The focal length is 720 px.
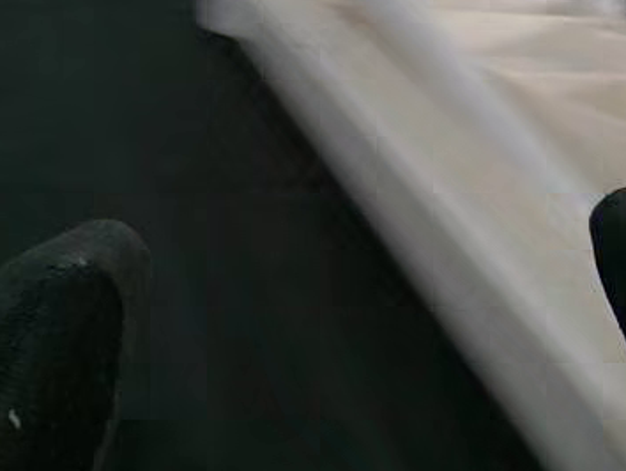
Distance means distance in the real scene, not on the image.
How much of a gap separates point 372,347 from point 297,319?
31 millimetres

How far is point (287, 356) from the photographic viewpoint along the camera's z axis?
10.58 inches

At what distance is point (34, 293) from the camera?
0.253 feet

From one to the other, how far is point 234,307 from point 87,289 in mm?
205

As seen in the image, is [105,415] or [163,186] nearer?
[105,415]

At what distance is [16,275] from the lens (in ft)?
0.263

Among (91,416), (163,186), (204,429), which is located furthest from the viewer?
(163,186)

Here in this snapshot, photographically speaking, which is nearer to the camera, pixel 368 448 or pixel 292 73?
pixel 368 448

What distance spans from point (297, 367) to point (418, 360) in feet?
0.150

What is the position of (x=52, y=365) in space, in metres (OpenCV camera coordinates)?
(-0.025, 0.012, 0.072)

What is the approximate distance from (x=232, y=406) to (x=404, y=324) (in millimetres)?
79

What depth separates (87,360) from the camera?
78 millimetres

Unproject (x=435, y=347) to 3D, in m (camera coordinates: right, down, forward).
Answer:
(0.047, 0.043, 0.281)

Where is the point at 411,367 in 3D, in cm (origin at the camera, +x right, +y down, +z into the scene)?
(3.6, 4.8, 27.2)

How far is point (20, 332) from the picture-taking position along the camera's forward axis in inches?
2.84

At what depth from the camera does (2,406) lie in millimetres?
65

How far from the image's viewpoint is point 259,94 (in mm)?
427

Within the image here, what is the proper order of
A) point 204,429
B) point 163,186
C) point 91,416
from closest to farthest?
point 91,416, point 204,429, point 163,186

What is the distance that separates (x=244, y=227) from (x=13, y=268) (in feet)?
0.807

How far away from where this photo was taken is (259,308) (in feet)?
0.940

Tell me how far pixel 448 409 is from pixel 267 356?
66mm

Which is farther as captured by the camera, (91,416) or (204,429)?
(204,429)

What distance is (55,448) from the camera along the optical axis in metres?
0.073
